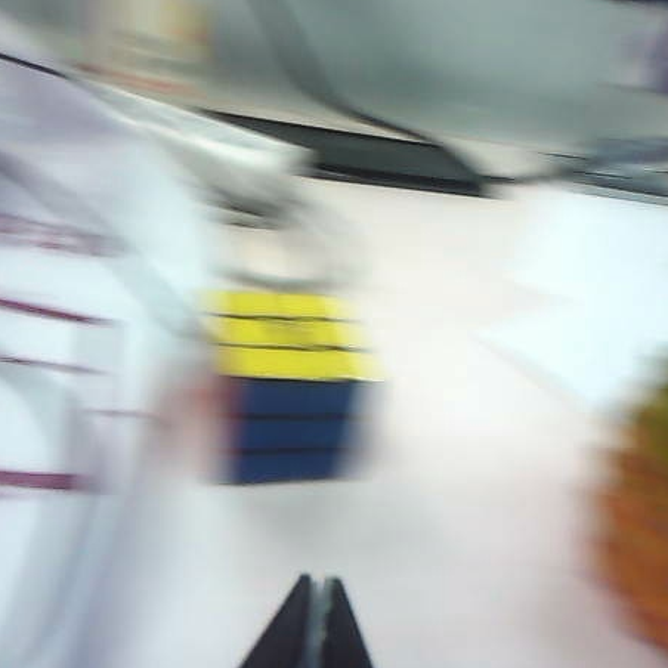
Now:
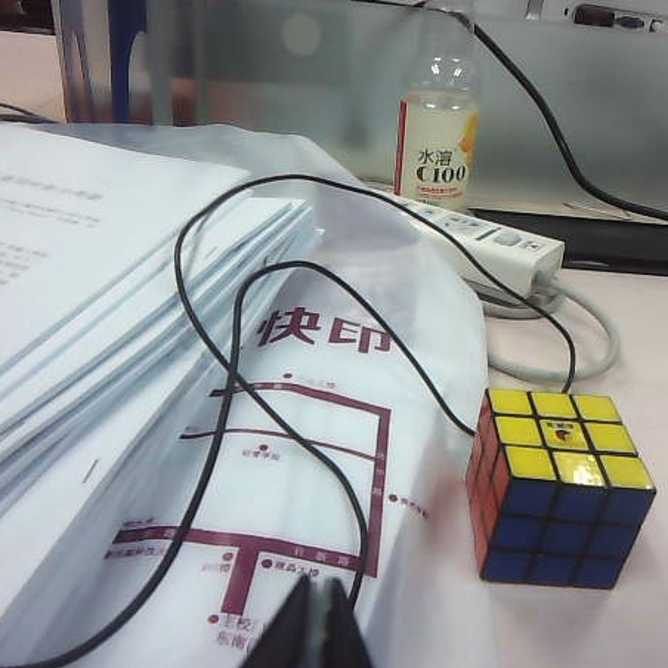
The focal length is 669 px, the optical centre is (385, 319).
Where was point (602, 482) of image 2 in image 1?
[341, 377]
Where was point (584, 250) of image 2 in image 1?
[322, 160]
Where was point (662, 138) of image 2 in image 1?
[395, 52]
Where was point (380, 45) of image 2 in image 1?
out of view
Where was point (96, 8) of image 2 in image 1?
out of view
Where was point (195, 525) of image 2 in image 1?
out of view
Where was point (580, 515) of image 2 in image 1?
[321, 409]
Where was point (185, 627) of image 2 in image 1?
out of view
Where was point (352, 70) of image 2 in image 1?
out of view
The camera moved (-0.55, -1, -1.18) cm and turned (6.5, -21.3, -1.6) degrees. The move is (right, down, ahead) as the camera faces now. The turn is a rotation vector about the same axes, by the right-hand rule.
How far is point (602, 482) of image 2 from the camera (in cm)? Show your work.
Match in image 1: (341, 377)
Lens distortion: small
Corrected for the turn = (341, 377) rotated by (-6.5, 21.3, 1.6) degrees = (595, 462)
Shift in y = 462 - 482 = -20 px
Pixels from centre = 462 - 319 = 143 px
Depth = (focal length * move down - pixels from centre * move ahead) / shift = (669 * (-1) - 143 * (-1.18)) / (-20) = (-669 - (-168.74)) / (-20) = -500.26 / (-20) = 25.0 cm
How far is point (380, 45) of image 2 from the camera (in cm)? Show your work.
Match in image 1: out of view, so can't triangulate
Depth ≈ 59.9 cm
